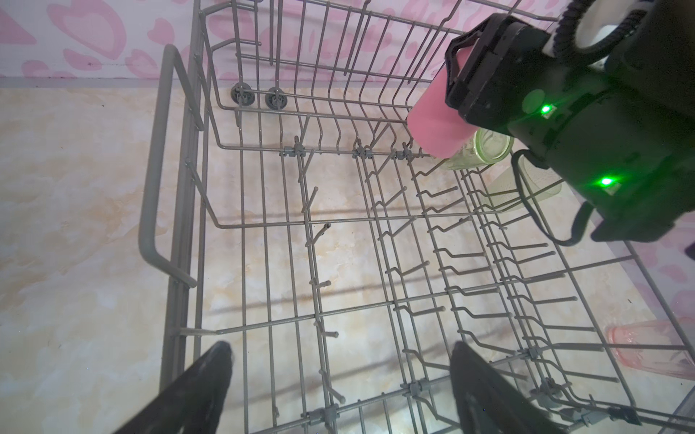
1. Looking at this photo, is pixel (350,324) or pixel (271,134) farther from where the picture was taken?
pixel (271,134)
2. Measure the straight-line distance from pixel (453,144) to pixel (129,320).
41.5 cm
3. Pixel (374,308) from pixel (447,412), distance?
14.8 cm
